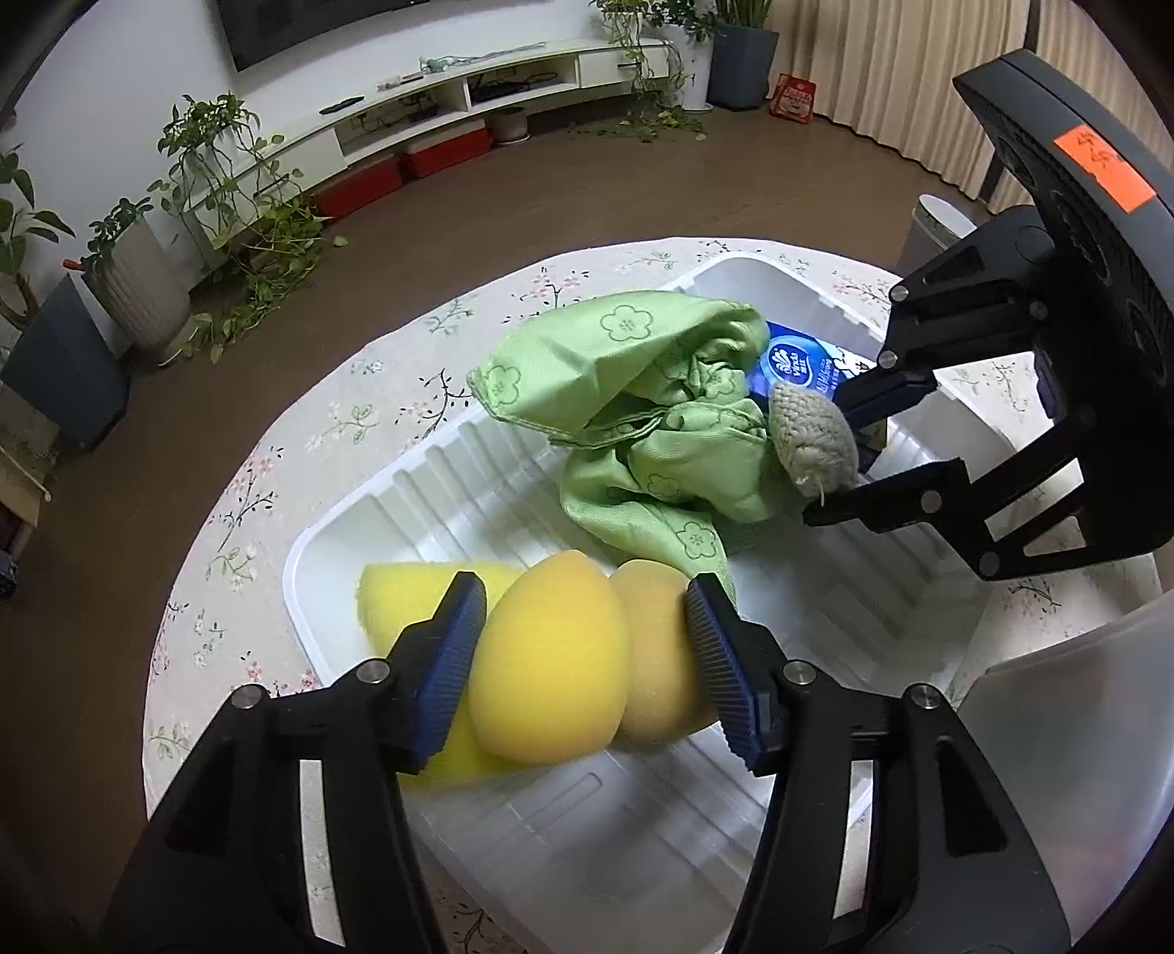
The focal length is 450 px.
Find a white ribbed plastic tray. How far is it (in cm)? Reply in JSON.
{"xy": [617, 853], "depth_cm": 10.9}
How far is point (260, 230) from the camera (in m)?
0.95
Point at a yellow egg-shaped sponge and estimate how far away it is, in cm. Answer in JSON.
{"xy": [548, 680], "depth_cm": 8.8}
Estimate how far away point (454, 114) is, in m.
1.20
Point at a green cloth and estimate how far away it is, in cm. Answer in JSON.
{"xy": [633, 379], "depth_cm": 13.7}
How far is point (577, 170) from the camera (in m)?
1.29
